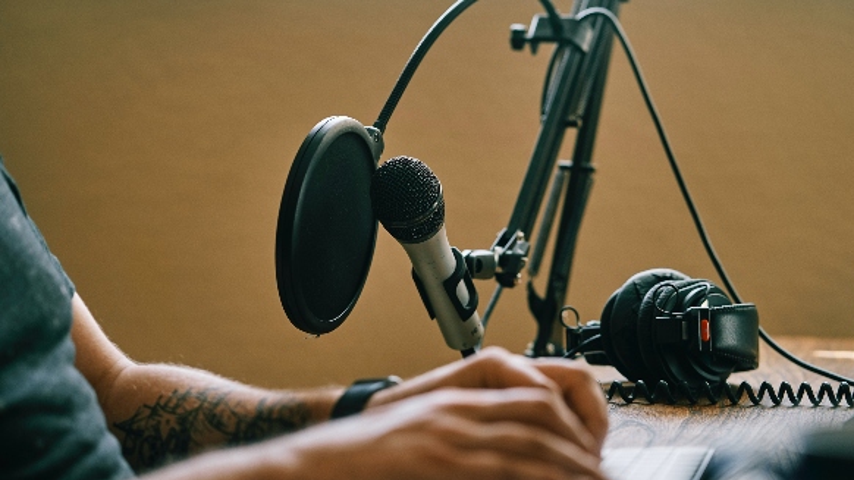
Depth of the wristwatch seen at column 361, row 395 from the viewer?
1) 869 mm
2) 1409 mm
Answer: 1)
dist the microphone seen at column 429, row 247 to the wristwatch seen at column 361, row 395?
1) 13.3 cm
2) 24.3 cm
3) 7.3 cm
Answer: 2)
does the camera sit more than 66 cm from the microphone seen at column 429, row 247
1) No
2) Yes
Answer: 2)
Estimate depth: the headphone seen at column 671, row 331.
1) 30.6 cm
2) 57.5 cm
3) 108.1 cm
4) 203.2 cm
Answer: 3)
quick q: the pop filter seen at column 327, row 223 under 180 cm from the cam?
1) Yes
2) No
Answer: 1)
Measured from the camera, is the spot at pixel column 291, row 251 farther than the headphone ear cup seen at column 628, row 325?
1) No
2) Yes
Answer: 1)
